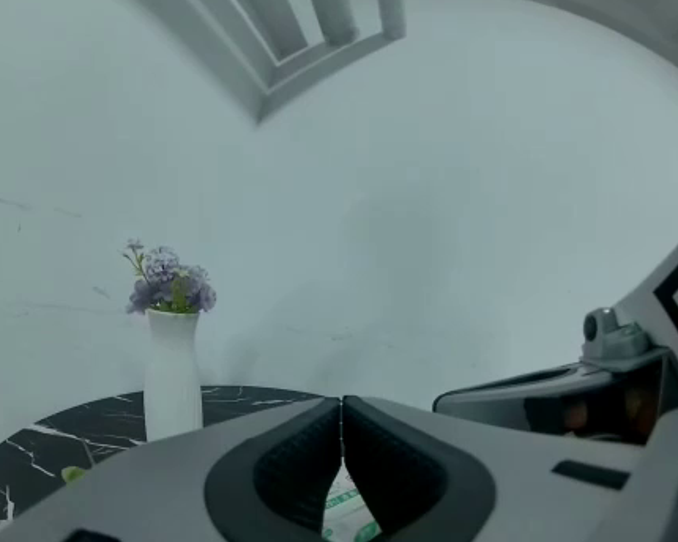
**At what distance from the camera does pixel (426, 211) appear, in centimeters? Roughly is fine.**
61

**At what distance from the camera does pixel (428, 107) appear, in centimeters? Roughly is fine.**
65

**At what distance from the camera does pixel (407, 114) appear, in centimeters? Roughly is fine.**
66

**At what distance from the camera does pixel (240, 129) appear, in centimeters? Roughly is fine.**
73

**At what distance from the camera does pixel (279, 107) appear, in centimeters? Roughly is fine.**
80

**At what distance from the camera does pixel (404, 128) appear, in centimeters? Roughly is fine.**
66

